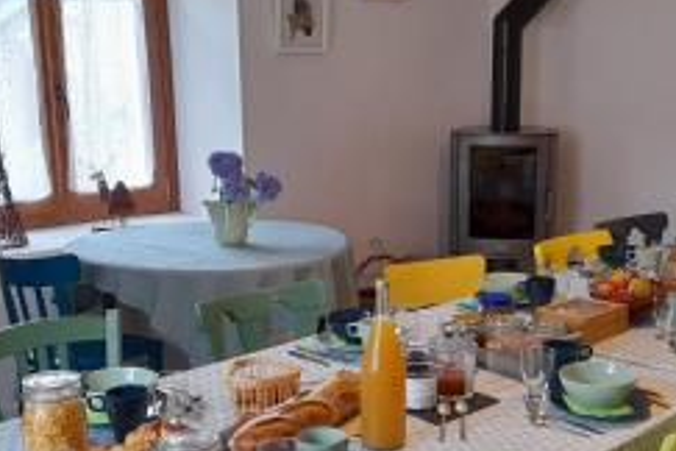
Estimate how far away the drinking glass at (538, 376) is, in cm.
173.4
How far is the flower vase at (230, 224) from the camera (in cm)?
315.8
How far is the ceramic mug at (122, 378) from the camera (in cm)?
173.3
